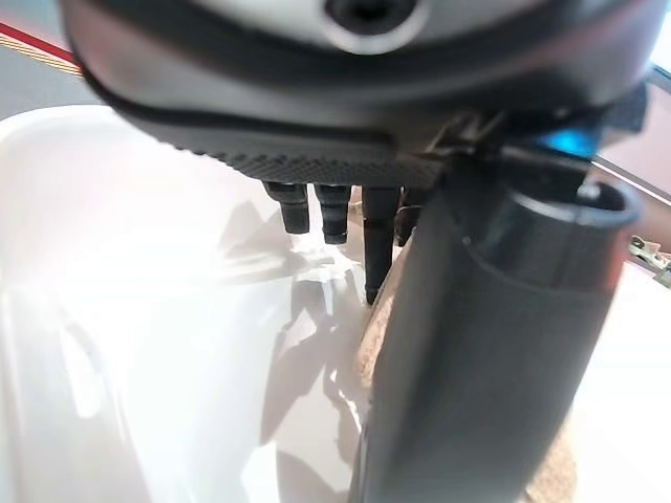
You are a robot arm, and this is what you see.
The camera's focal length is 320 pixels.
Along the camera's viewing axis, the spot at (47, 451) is 7.7 cm out.
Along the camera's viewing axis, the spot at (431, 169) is 6.5 cm out.
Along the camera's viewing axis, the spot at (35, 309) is 9.8 cm out.
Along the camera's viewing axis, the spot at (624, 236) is 4.4 cm out.
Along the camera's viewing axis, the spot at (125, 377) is 10.5 cm out.
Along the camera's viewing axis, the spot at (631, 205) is 4.6 cm out.
